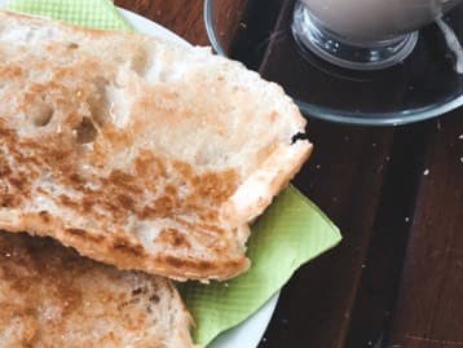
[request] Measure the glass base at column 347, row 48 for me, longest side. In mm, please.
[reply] 54mm end to end.
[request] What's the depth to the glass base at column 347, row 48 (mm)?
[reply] It's about 650mm away.
